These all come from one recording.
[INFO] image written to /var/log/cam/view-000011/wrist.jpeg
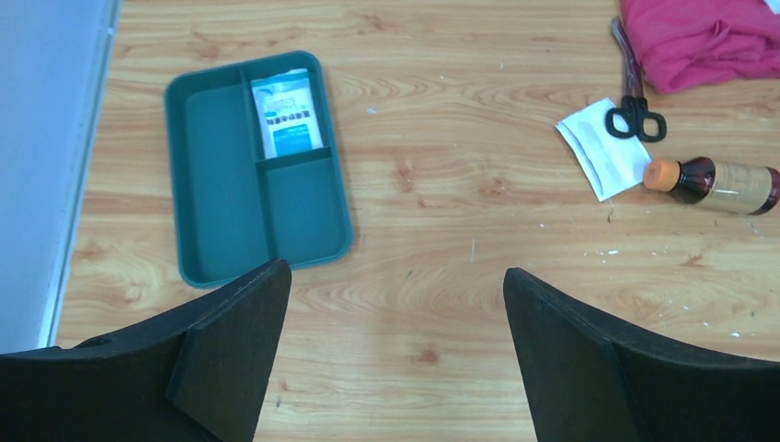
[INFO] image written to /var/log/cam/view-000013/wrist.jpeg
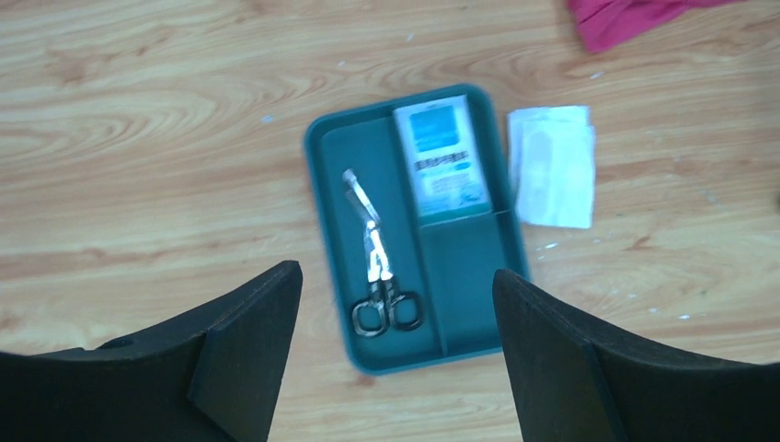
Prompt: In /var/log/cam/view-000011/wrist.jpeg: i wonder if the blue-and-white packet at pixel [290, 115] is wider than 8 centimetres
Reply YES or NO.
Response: NO

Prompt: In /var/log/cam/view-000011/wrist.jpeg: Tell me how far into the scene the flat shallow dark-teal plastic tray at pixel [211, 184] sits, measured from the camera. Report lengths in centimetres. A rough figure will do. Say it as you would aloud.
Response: Thirty-nine centimetres

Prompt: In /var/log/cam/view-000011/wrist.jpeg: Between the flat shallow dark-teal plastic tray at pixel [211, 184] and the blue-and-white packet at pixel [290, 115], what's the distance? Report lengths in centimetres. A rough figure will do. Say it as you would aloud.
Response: Ten centimetres

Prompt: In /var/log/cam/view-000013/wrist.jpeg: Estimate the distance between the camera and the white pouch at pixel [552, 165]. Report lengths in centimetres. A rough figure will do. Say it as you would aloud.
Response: Thirty-three centimetres

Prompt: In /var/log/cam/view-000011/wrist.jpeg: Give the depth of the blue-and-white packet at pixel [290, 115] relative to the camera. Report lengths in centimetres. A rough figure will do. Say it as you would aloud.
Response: Forty centimetres

